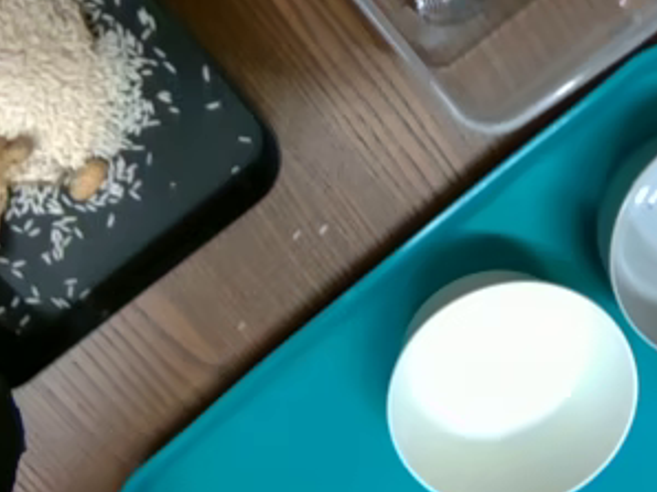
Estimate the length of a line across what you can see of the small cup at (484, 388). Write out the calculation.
Actual span ~ 11.4 cm
Edge pixels: (400, 360), (624, 434)
Span in the image = sqrt((624 - 400)**2 + (434 - 360)**2) = 236 px
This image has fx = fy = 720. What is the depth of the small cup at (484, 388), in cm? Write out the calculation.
Depth = focal length * actual span / span in the image = 720 * 11.4 / 236 = 34.8 cm
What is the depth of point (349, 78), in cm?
34.5
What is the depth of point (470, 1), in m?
0.32
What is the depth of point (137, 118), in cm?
33.8
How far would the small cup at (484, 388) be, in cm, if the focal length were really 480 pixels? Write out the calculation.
Depth = focal length * actual span / span in the image = 480 * 11.4 / 236 = 23.2 cm
